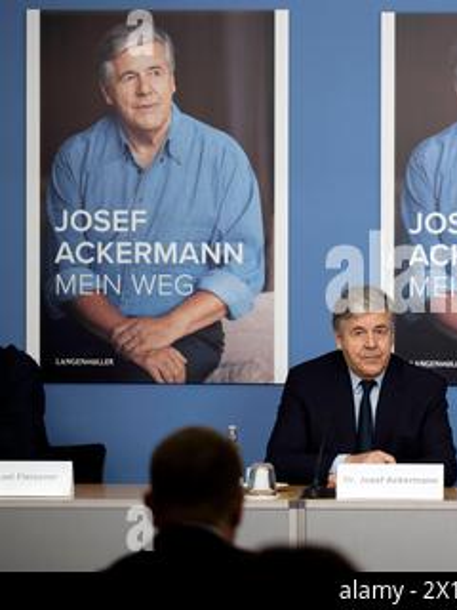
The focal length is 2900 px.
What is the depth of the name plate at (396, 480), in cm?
858.3
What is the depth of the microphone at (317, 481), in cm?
879.2
